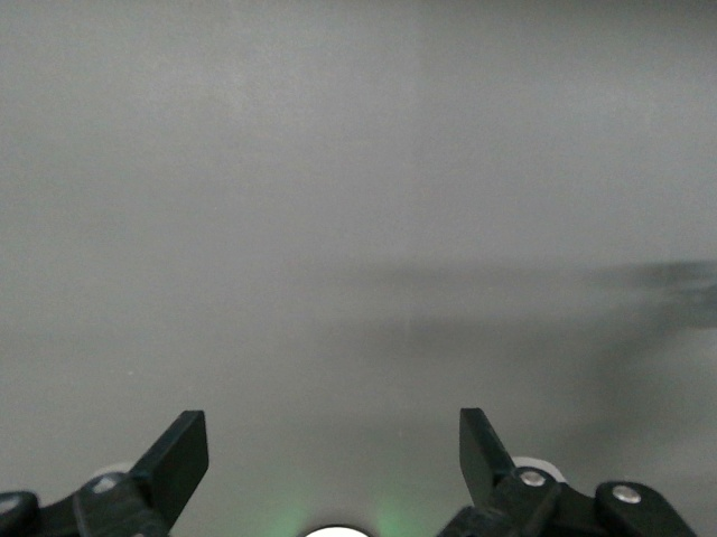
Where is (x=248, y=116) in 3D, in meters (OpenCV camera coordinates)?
(-0.135, -0.186, 0.515)

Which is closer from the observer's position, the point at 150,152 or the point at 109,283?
the point at 150,152

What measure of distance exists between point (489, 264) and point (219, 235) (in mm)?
350

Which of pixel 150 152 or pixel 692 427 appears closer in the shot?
pixel 150 152

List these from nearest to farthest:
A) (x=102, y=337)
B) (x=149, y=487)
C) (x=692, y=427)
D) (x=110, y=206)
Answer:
(x=149, y=487) < (x=110, y=206) < (x=102, y=337) < (x=692, y=427)

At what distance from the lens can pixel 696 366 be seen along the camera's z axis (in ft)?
2.04

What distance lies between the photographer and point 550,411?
2.063ft

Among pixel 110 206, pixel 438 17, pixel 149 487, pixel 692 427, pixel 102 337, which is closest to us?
pixel 149 487

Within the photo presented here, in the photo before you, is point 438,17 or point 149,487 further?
point 438,17

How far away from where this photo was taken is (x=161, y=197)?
534 millimetres

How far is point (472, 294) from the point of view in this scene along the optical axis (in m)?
0.58

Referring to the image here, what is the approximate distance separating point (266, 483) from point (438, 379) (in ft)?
0.99

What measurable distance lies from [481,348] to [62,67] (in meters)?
0.62

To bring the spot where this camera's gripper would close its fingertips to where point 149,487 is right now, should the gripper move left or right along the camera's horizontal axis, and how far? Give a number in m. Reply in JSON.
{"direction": "left", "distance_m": 0.046}

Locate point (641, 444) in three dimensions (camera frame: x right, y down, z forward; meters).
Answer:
(0.422, 0.259, 0.650)

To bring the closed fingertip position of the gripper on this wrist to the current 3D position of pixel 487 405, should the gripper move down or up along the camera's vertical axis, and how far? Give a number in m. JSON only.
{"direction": "down", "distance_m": 0.128}

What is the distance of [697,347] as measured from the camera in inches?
24.13

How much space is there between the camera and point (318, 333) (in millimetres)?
586

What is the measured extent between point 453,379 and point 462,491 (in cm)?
19.1

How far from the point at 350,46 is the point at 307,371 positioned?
0.42 metres

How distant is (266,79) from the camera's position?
50.5cm

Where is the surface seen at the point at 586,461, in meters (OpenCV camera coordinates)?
(0.341, 0.286, 0.653)

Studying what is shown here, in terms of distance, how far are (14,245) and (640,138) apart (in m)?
0.80

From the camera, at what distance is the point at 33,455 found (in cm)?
61.6

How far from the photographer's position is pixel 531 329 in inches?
23.48

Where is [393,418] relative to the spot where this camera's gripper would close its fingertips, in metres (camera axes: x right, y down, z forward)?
(0.056, 0.147, 0.459)

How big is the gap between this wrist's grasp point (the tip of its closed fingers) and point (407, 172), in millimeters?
423
